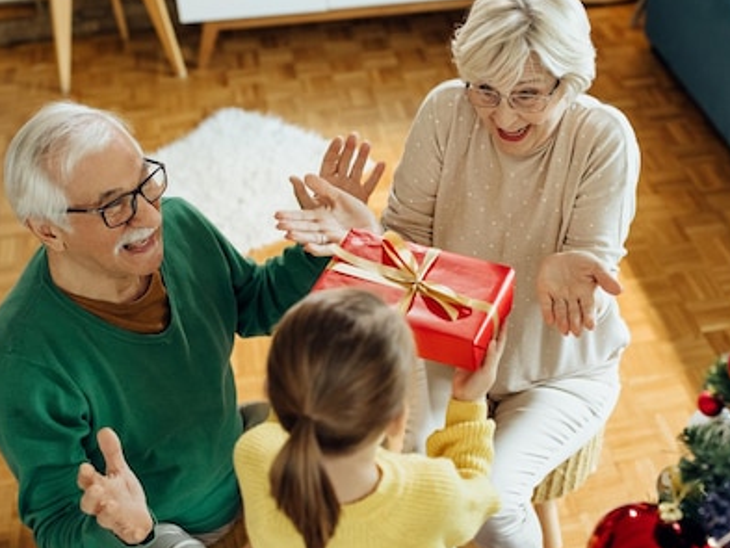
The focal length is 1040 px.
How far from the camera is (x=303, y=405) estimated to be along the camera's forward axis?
117 cm

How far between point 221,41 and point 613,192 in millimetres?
2686

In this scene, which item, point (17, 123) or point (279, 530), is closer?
point (279, 530)

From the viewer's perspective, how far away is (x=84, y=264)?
1.70 m

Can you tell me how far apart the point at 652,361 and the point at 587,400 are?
77 centimetres

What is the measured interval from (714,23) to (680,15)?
0.24m

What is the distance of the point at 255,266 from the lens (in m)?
2.02

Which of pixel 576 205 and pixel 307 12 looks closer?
pixel 576 205

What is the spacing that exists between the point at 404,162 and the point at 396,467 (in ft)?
2.75

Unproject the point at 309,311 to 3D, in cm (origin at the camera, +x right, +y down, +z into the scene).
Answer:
(-6, 4, 119)

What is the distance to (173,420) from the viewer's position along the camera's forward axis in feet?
5.98

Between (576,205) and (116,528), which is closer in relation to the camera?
(116,528)

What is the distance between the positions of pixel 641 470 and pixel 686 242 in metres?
0.90

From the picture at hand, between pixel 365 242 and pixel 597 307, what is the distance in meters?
0.43

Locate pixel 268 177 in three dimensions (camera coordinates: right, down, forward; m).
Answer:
(-0.31, -0.31, 3.36)

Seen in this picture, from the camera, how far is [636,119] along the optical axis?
140 inches

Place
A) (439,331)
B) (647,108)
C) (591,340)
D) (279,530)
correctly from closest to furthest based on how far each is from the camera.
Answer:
(279,530)
(439,331)
(591,340)
(647,108)

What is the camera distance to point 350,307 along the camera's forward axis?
119cm

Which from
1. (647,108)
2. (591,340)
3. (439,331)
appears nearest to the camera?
(439,331)

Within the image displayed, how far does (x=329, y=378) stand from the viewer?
3.81 feet

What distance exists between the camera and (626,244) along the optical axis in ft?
10.0

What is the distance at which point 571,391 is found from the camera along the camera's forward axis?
196cm

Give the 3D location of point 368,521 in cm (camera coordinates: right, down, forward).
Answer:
(0, 31, 130)
